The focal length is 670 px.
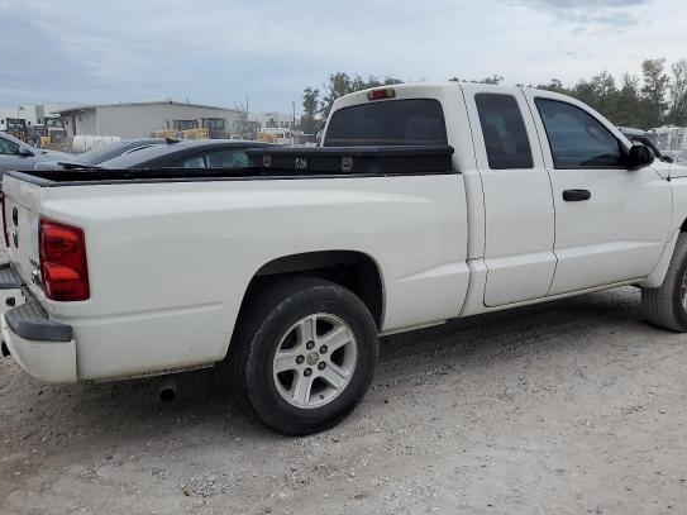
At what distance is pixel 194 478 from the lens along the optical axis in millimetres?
3207

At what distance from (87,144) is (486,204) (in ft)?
116

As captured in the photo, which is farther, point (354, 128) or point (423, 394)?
point (354, 128)

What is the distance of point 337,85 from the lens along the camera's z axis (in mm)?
57332

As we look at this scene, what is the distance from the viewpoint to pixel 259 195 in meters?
3.31

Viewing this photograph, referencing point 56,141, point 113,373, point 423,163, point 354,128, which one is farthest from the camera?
point 56,141

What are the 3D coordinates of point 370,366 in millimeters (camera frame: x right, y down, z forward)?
(148, 607, 3723)

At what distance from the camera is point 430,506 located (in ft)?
9.67

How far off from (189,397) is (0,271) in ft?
4.36

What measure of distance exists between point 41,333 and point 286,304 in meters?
1.14

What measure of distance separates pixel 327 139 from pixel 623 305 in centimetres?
323

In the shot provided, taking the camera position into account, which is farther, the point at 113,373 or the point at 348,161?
the point at 348,161

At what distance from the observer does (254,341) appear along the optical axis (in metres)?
3.31

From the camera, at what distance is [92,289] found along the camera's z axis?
2889mm

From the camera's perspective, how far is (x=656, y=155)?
5460mm

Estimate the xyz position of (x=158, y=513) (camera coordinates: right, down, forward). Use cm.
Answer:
(-81, 113, 293)

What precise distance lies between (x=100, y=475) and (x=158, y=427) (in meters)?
0.54

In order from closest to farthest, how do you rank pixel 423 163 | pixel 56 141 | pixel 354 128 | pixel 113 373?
1. pixel 113 373
2. pixel 423 163
3. pixel 354 128
4. pixel 56 141

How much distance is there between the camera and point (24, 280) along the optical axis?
362 centimetres

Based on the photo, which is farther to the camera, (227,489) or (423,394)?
(423,394)

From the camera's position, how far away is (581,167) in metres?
4.64

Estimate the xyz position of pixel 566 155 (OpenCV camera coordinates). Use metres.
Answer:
(1.53, -0.70, 4.63)

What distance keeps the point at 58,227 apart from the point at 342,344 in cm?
156
